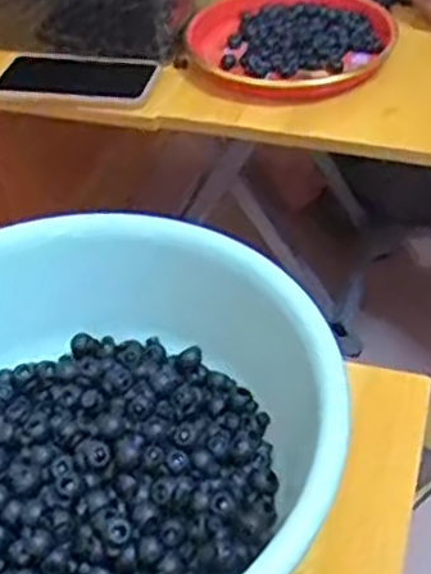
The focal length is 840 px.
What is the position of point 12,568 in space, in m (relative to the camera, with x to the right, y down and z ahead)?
(-0.105, 0.145, 0.454)

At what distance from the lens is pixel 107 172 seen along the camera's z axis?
1.101 meters

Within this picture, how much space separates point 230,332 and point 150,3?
0.430 metres

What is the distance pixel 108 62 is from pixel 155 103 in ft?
0.317

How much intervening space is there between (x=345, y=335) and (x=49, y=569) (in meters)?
0.767

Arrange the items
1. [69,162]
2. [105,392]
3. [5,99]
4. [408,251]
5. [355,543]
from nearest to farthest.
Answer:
[355,543] < [105,392] < [5,99] < [69,162] < [408,251]

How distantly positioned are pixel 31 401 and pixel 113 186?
59.5cm

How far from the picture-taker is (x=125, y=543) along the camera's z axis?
453 mm

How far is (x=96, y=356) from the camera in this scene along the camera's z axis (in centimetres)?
56.6

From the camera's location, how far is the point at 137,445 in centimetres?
48.9

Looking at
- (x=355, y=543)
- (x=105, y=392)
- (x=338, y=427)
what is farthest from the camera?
(x=105, y=392)

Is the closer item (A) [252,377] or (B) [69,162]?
(A) [252,377]

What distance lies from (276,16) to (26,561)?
65.9cm

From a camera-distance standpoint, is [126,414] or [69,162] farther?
[69,162]

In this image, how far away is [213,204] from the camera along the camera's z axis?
3.585ft

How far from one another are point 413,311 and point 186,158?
0.600 metres

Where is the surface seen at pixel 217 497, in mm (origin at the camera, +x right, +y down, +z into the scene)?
(1, 116, 476)

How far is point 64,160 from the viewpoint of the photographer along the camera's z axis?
3.608 feet

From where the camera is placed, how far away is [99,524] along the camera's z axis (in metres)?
0.470

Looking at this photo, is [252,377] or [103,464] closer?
[103,464]

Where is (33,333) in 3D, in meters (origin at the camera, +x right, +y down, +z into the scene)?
(-0.122, 0.031, 0.577)

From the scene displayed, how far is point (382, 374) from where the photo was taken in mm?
564

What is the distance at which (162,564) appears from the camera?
1.487 ft
